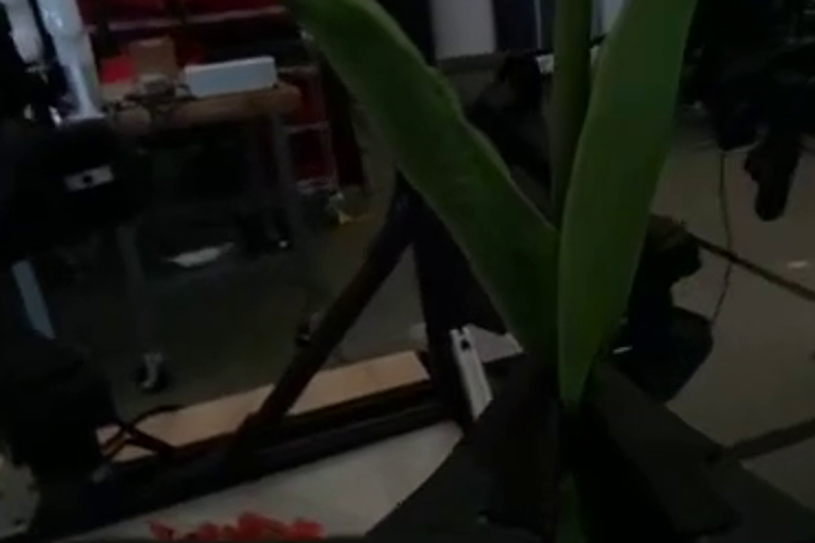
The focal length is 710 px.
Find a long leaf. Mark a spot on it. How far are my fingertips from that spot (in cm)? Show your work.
Where the fingertips would meet: pixel (576, 398), depth ≈ 11.0 cm
Long leaf: pixel (629, 126), depth ≈ 9.9 cm
Ahead = object depth − fingertip depth = 9.9 − 11.0 = -1.1 cm
Right of the fingertips ≈ 0.7 cm
Down from the fingertips ≈ -4.0 cm
Distance = √(ahead² + right² + down²) = √((-1.1)² + 0.7² + (-4.0)²) = 4.2 cm
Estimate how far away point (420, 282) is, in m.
0.68
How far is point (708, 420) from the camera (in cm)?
214.7
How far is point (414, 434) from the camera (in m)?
0.72
